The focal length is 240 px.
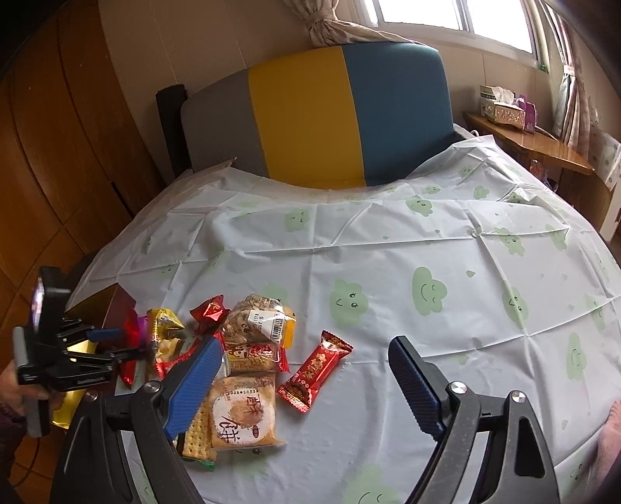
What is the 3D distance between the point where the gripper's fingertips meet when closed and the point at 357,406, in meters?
0.116

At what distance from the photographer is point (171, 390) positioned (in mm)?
68

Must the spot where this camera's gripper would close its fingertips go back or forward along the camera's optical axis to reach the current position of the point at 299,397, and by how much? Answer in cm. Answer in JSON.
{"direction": "forward", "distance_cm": 6.8}

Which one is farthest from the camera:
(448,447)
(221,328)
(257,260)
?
(257,260)

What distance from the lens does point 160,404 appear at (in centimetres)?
6.1

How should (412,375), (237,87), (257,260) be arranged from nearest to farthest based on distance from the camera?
(412,375), (257,260), (237,87)

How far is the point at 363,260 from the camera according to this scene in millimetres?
311

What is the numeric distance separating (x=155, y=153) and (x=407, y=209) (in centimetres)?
154.0

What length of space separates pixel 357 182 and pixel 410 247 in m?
0.619

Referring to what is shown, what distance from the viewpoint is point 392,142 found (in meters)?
0.731

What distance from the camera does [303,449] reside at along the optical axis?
0.169 m

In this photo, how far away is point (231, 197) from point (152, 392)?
1.915 ft

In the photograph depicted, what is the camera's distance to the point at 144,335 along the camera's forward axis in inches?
10.20

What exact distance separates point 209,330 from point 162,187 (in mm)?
1482

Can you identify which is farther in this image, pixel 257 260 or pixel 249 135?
pixel 249 135

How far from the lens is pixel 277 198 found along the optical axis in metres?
0.677

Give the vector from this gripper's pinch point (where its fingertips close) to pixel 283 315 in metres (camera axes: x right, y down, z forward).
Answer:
(-0.023, 0.009, 0.111)

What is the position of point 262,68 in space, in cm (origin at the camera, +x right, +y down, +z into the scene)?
(-15.9, -76.6, 65.0)

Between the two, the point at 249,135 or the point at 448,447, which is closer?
the point at 448,447

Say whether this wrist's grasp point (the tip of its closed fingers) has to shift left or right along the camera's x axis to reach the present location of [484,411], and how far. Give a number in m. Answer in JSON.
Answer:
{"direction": "right", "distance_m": 0.058}

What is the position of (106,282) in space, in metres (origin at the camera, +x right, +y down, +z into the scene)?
(-0.502, 0.030, 0.450)

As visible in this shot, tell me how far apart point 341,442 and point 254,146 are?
3.149 feet

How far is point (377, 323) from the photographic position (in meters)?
0.246

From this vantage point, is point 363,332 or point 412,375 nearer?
point 412,375

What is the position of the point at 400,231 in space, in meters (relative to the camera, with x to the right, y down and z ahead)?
(0.141, -0.058, 0.331)

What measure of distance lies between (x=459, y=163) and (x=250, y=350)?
0.762 metres

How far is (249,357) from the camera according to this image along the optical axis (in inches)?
8.62
